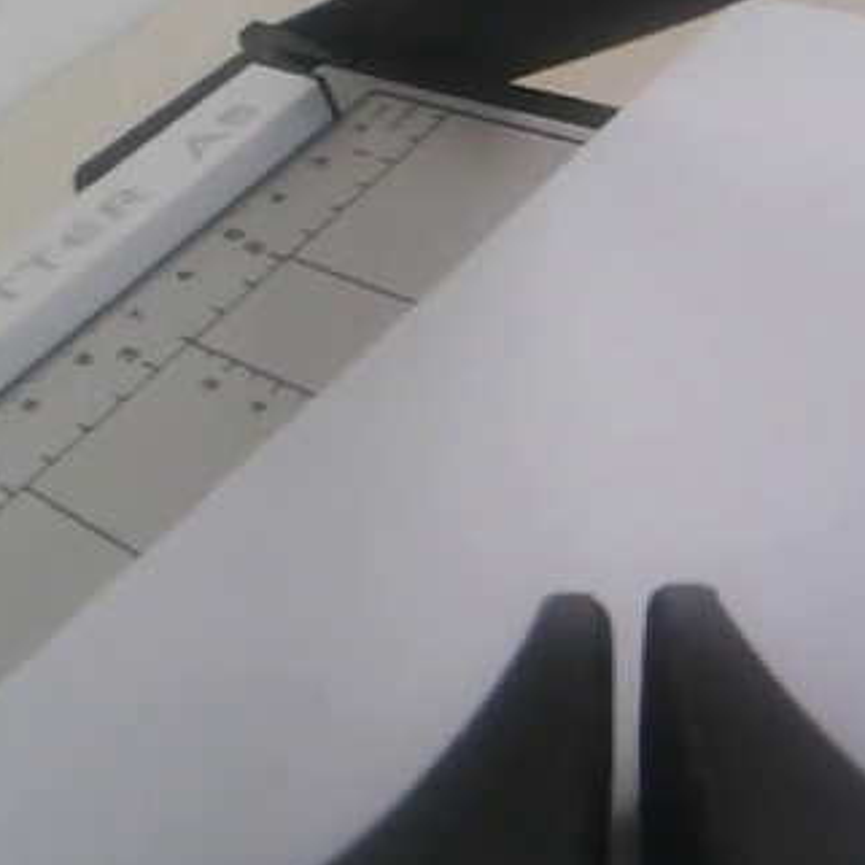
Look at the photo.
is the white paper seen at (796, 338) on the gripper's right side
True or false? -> True
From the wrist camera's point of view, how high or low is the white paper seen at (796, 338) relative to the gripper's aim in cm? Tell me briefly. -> It's 1.7 cm up.
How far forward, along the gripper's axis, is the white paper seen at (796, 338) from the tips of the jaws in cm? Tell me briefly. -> Around 6.3 cm forward.
